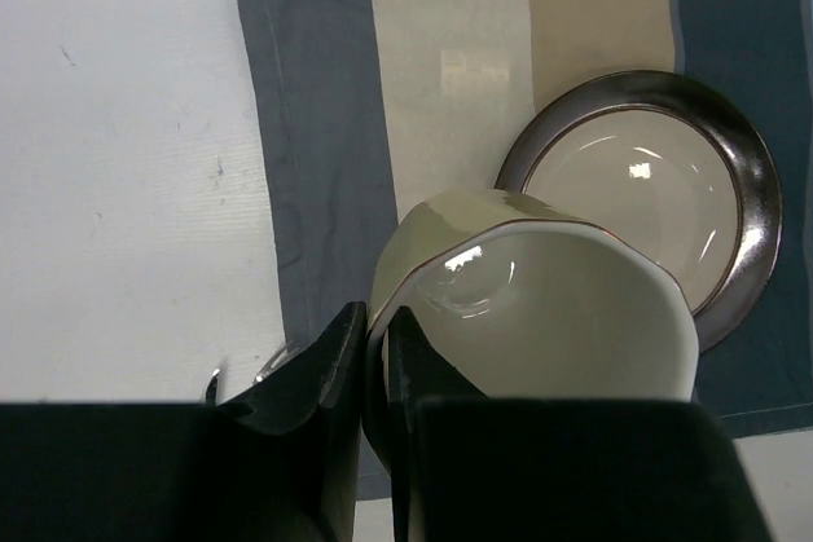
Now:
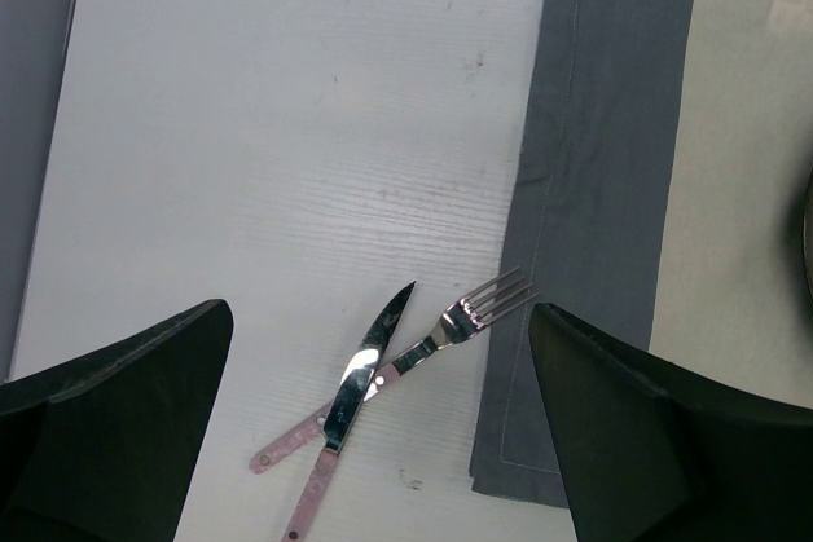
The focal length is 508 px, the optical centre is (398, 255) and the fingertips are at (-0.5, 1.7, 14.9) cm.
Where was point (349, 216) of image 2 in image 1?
[152, 328]
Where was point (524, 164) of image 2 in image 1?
[280, 251]
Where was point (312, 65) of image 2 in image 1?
[73, 206]
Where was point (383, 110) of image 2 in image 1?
[150, 231]
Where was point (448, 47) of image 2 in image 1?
[188, 163]
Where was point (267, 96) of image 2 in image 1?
[42, 244]
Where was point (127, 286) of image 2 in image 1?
out of view
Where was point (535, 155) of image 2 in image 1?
[286, 241]
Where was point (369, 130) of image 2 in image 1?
[144, 251]
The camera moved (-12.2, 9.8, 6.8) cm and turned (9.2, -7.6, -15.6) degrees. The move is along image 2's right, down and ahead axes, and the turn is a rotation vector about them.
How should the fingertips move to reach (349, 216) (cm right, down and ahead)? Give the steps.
Match in image 1: (152, 328)
Lens distortion: small
Without the rotation = (152, 328) rotated by (-9.2, 7.6, 15.6) degrees = (204, 347)
Disparity in x = 204 − 349 = -145 px
Pixels from centre = 204 − 398 = -194 px
Depth = (focal length × move right − pixels from centre × move ahead) ÷ disparity = (508 × (-12.2) − (-194) × 6.8) ÷ (-145) = (-6197.6 − (-1319.2)) ÷ (-145) = -4878.4 ÷ (-145) = 33.6 cm
Right of the camera = (x − centre x) × depth ÷ focal length = (349 − 398) × 33.6 ÷ 508 = -3.2 cm
Down from the camera = (y − centre y) × depth ÷ focal length = (216 − 255) × 33.6 ÷ 508 = -2.6 cm
From the fingertips = (right, down, depth) − fingertips = (-3.2, -2.6, 33.6) − (-0.5, 1.7, 14.9) = (-2.7, -4.3, 18.7) cm
Between the fingers? no
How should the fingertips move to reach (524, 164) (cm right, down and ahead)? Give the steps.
Match in image 1: (280, 251)
Lens distortion: small
Without the rotation = (280, 251) rotated by (-9.2, 7.6, 15.6) degrees = (342, 309)
Disparity in x = 342 − 524 = -182 px
Pixels from centre = 342 − 398 = -56 px
Depth = (focal length × move right − pixels from centre × move ahead) ÷ disparity = (508 × (-12.2) − (-56) × 6.8) ÷ (-182) = (-6197.6 − (-380.8)) ÷ (-182) = -5816.8 ÷ (-182) = 32.0 cm
Right of the camera = (x − centre x) × depth ÷ focal length = (524 − 398) × 32.0 ÷ 508 = 7.9 cm
Down from the camera = (y − centre y) × depth ÷ focal length = (164 − 255) × 32.0 ÷ 508 = -5.7 cm
From the fingertips = (right, down, depth) − fingertips = (7.9, -5.7, 32.0) − (-0.5, 1.7, 14.9) = (8.4, -7.4, 17.1) cm
Between the fingers? no
